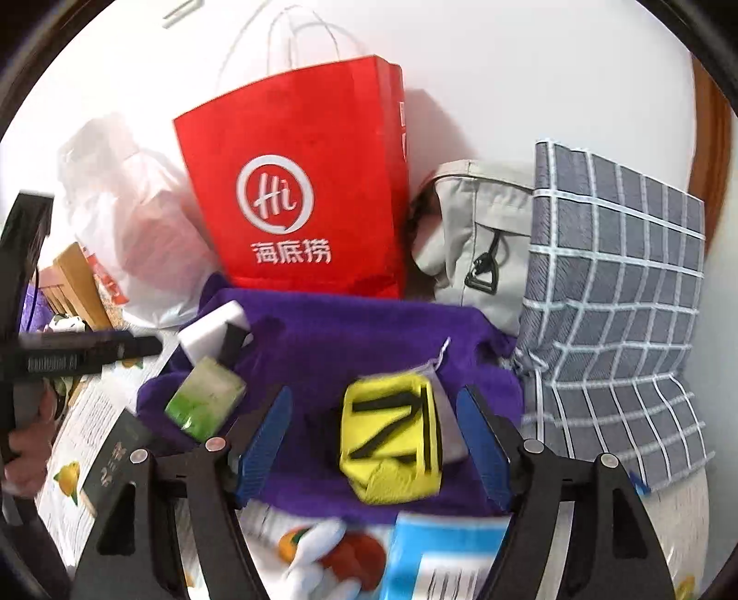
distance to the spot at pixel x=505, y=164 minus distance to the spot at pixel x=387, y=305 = -3.5 inches.
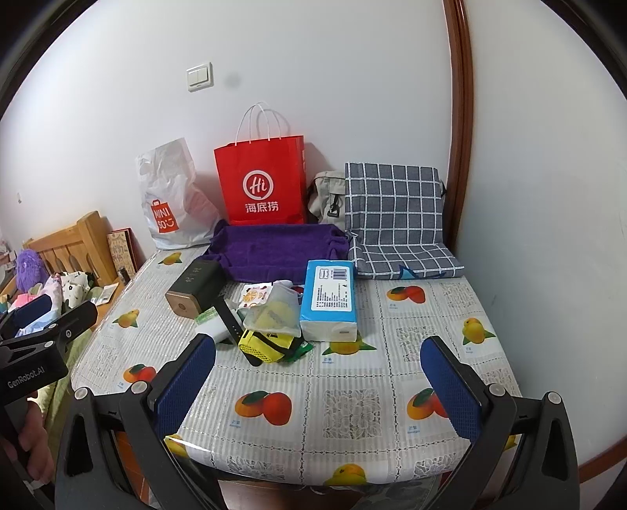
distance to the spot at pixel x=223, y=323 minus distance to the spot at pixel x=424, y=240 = -9.1 inches.
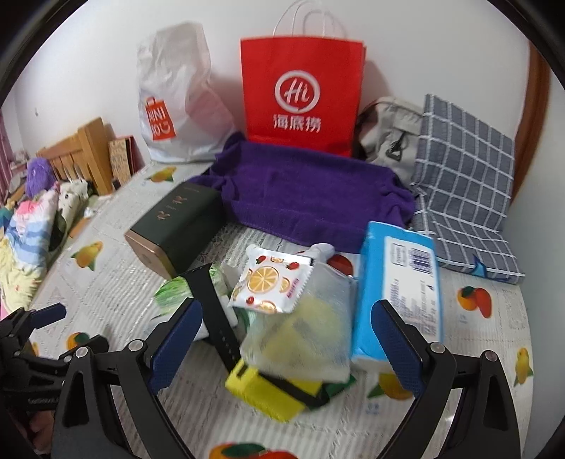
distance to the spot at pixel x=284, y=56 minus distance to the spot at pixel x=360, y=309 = 4.4 inches.
